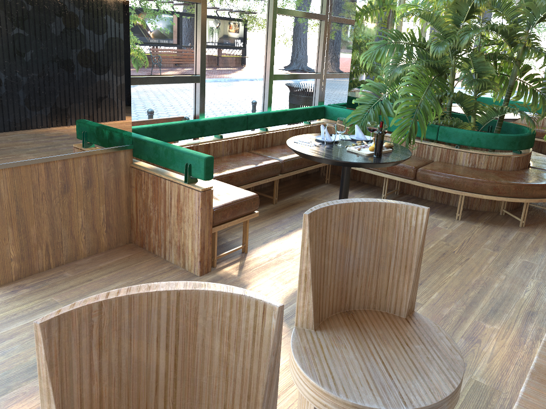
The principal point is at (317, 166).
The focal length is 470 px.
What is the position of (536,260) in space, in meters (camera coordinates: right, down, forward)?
(1.83, 0.79, 3.96)

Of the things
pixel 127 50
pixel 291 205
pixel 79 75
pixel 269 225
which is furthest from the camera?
pixel 291 205

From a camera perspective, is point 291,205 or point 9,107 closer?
point 9,107

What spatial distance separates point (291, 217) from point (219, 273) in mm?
1267

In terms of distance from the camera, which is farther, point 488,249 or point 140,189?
point 488,249

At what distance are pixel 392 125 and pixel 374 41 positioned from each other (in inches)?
40.8

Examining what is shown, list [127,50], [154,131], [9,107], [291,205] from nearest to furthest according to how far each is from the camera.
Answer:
[9,107], [127,50], [154,131], [291,205]

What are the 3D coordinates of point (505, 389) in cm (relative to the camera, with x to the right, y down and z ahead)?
(96, 114, 241)

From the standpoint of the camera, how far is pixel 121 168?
136 inches

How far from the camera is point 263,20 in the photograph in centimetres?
496

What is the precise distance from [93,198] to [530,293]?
3191mm

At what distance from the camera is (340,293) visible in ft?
5.46

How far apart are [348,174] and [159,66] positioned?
1.88m

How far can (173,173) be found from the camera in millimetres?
3364

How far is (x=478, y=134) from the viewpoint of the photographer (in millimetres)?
4900

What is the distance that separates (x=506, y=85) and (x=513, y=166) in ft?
4.41

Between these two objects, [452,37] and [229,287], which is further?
[452,37]

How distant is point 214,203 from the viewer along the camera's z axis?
131 inches

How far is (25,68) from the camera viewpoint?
2797mm

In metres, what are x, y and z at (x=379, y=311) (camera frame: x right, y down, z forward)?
(0.22, 0.52, 1.71)

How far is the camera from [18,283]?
9.83ft

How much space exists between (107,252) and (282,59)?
2.86 metres

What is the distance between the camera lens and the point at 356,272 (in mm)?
1675
